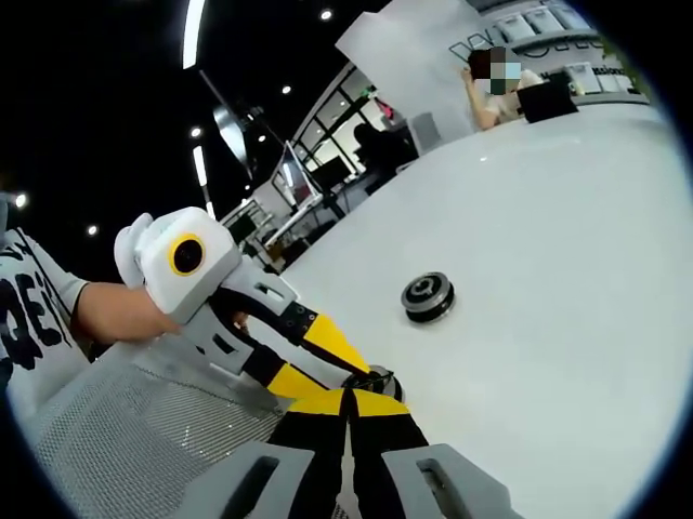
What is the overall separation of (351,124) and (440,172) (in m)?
3.552

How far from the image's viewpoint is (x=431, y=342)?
15.2 centimetres

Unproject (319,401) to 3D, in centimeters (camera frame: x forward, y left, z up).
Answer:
(8.8, 1.3, -5.5)

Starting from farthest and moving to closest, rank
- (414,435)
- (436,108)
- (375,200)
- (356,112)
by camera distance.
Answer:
(356,112) > (436,108) > (375,200) > (414,435)

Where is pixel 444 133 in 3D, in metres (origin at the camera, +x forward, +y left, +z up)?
(1.957, -1.023, 1.514)

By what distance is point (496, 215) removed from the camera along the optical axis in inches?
8.74

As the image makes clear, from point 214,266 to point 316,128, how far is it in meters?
4.542

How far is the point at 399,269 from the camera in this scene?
267 millimetres

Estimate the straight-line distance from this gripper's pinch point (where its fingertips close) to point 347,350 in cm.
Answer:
2.0

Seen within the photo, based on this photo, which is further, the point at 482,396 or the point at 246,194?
the point at 246,194

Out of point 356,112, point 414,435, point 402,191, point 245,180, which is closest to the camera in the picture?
point 414,435

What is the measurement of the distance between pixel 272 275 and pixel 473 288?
0.159 m

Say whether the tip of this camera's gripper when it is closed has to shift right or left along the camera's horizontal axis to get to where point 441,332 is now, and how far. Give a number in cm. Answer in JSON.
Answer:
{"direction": "right", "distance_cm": 6.3}

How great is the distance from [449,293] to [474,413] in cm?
9.3

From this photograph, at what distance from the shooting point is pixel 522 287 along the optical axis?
131 millimetres

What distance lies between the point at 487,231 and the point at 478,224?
0.089 feet

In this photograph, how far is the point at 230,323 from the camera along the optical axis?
14.7cm

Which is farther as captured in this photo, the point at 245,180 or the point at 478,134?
the point at 245,180

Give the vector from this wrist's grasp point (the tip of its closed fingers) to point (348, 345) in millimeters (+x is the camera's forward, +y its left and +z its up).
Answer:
(16, 4, 17)

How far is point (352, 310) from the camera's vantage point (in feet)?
0.841

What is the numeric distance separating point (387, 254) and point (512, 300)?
20.7 centimetres

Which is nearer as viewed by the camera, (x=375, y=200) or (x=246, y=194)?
(x=375, y=200)

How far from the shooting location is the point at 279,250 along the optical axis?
386.2 centimetres

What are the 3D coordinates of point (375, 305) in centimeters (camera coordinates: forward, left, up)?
(23.7, -2.8, -3.2)

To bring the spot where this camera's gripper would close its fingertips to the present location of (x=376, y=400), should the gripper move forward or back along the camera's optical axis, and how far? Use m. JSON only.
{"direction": "back", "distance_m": 0.035}

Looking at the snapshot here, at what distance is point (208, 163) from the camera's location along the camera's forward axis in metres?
2.771

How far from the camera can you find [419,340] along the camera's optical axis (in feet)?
0.527
